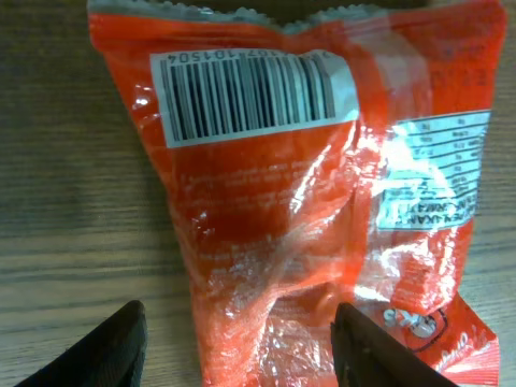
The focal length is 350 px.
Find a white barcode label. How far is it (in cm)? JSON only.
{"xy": [237, 92], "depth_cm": 7.4}
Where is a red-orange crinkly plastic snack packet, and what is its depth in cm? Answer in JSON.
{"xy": [311, 122], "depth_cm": 7.8}
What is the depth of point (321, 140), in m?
0.08
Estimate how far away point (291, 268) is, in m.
0.10
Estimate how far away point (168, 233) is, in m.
0.12
